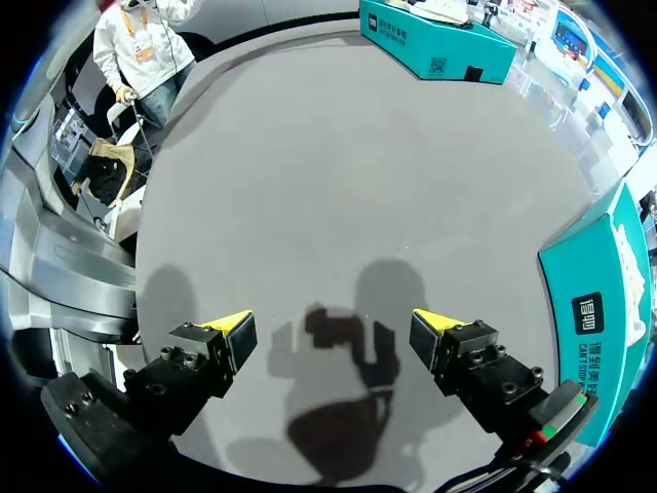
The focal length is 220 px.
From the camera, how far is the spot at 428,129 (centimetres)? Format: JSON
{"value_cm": 29.2}

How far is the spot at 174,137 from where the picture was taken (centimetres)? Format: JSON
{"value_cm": 36.0}

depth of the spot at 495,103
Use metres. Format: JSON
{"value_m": 0.316}

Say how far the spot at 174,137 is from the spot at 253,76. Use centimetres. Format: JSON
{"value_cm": 24.2}

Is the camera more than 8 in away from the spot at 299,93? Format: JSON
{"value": true}

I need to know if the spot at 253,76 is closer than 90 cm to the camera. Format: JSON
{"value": true}

